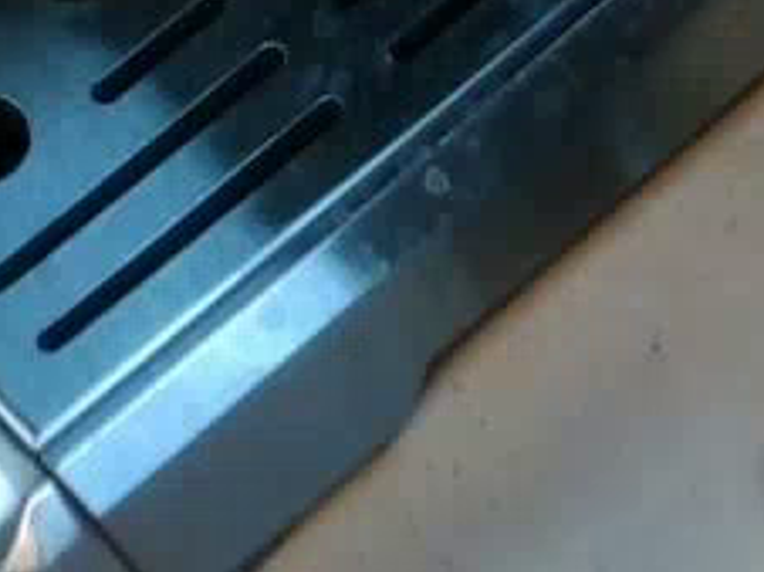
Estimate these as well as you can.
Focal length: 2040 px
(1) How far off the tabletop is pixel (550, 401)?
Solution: It's 0.0 cm up.
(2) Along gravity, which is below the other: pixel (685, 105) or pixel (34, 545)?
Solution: It's pixel (685, 105).
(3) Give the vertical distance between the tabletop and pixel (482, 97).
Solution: Its height is 5.4 cm.
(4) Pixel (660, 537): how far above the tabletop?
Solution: It's 0.0 cm up.
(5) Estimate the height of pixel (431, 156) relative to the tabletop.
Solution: It's 5.4 cm up.
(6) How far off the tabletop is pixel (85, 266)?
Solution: Its height is 5.6 cm.
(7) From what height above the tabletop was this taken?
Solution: It's 35.9 cm up.
